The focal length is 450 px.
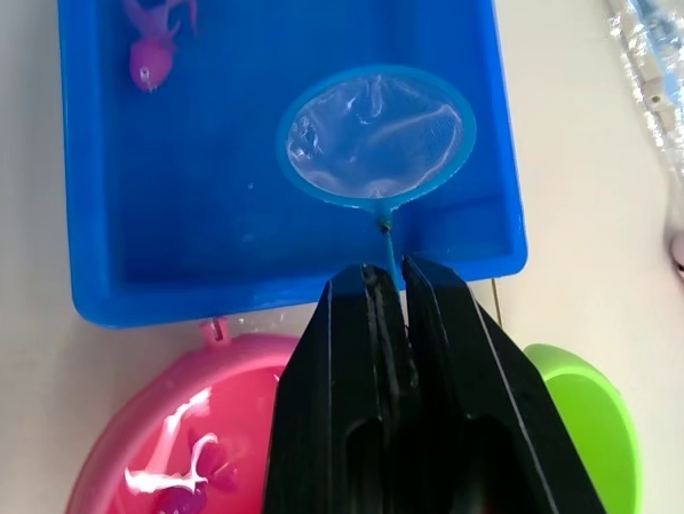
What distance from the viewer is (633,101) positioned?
1.273 ft

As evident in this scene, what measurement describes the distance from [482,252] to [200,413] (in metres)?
0.14

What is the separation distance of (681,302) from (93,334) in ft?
1.52

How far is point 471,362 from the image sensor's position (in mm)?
61

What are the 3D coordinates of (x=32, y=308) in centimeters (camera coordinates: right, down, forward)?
(-11.3, 1.9, 16.3)

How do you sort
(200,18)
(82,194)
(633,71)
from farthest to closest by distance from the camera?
1. (633,71)
2. (200,18)
3. (82,194)

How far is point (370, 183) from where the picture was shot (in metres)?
0.17

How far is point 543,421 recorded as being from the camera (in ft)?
0.19

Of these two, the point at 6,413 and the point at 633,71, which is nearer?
the point at 6,413

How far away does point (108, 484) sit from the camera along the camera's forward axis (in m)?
0.14

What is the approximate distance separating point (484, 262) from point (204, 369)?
0.13 metres

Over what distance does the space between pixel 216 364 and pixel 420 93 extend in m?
0.13

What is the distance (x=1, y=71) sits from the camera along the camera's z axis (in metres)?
0.16

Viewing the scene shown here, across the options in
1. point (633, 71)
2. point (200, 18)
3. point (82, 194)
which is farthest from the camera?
point (633, 71)

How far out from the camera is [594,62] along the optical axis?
0.37 m

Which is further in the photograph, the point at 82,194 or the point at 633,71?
the point at 633,71

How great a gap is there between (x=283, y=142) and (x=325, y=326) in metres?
0.12

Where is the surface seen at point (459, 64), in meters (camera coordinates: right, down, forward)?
(0.058, -0.095, 0.217)

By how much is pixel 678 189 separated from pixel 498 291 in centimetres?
27.9

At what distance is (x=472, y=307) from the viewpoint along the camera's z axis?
7.1 centimetres

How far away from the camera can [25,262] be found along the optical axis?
0.16 metres

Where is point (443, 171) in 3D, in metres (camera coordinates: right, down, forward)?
(0.038, -0.033, 0.169)
